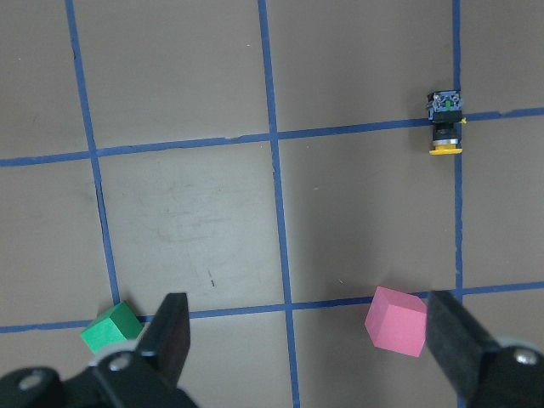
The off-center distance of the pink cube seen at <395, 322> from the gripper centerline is 12.6 cm to the right.
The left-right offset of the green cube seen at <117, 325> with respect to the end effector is 22.8 cm to the left.
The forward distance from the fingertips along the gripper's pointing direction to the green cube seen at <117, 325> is 32.0 cm.
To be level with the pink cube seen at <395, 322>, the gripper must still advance 30.6 cm.
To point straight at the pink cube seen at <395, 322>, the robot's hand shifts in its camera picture down.
